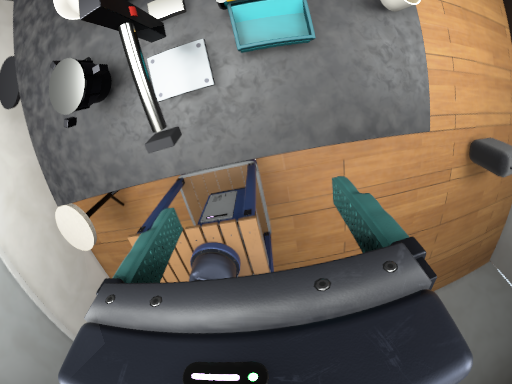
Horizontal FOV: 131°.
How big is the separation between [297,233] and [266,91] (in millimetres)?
1497

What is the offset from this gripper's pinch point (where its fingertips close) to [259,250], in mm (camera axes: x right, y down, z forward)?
(16, 216, 691)

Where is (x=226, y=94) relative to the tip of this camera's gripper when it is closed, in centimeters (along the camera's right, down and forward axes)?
(-6.9, -24.3, 34.7)

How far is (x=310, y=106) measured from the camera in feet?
1.675

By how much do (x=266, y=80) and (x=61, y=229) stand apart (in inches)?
59.31

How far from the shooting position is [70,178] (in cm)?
59.0

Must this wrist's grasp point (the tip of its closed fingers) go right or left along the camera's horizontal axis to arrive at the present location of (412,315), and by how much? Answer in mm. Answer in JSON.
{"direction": "right", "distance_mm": 38}

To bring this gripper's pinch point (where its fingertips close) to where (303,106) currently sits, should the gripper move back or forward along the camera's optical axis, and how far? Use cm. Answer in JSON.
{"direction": "forward", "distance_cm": 35.8}

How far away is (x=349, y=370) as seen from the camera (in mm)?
32

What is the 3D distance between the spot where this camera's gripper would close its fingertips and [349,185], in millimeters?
65

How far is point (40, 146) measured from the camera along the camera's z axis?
0.533 metres

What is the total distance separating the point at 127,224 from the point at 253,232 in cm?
155.5

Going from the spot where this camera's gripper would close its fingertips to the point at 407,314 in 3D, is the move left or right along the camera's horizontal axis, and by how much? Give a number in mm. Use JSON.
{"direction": "right", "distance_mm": 37}

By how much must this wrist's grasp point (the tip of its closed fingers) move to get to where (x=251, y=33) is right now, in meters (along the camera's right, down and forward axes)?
(-0.008, -0.350, 0.245)

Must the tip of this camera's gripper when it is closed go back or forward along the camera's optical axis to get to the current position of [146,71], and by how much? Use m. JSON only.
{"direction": "forward", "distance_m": 0.123}

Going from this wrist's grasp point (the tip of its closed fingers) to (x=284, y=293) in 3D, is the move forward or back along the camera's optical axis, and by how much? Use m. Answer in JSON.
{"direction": "back", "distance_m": 0.097}

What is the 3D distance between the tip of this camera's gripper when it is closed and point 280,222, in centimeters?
166.2

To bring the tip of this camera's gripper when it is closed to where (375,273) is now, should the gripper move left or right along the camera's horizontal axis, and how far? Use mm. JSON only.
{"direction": "right", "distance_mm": 35}

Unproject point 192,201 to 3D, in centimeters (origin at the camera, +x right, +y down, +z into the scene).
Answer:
(-44.4, 6.6, 152.0)

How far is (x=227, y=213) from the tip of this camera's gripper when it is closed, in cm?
77.5
